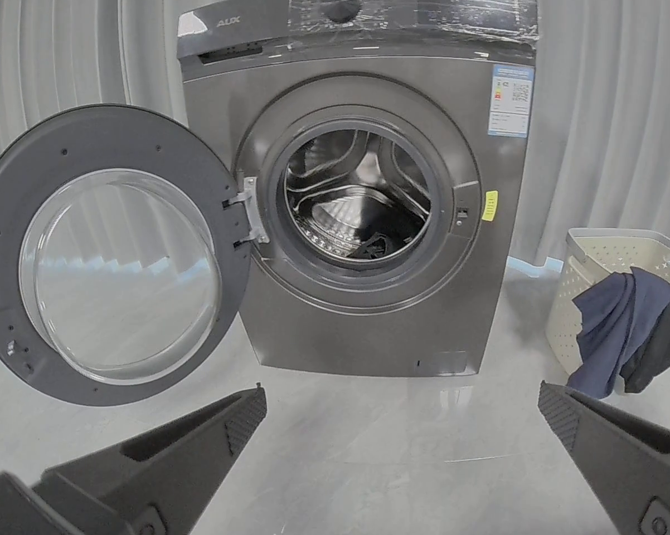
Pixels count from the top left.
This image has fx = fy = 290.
- further back: pixel <281, 430> or pixel <265, 153>: pixel <281, 430>
- the drum at <358, 204>–pixel <537, 181> distance (meters): 0.710
- the drum at <358, 204> depth value (meters): 0.805
- distance pixel <265, 153> to pixel <475, 246> (meters): 0.411
- additional distance pixel <524, 246> beyond pixel <152, 205> (meters): 0.668
- pixel <537, 181> range from camera (meters): 0.887
- viewer distance to pixel <206, 189> (meters): 0.446
